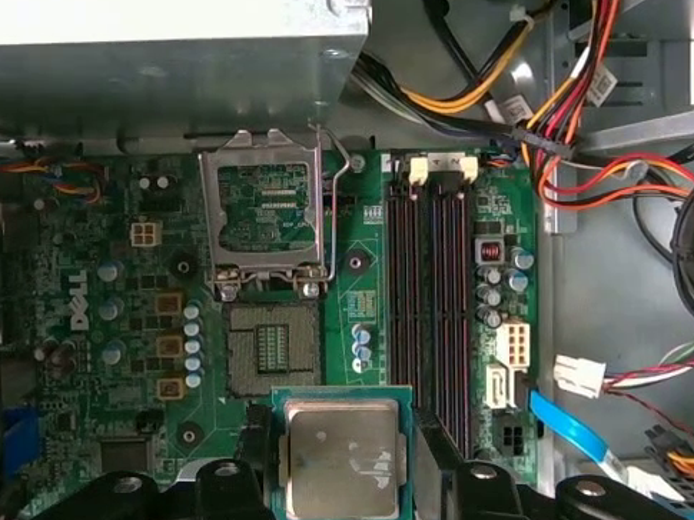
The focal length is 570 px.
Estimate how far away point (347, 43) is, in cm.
11.1
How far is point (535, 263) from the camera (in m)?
0.250
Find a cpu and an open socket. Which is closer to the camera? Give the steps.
Cpu: pixel (342, 456), depth ≈ 14.7 cm
Open socket: pixel (271, 352), depth ≈ 24.5 cm
Comparison: 14.7 < 24.5
Closer: cpu
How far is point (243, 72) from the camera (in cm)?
13.3
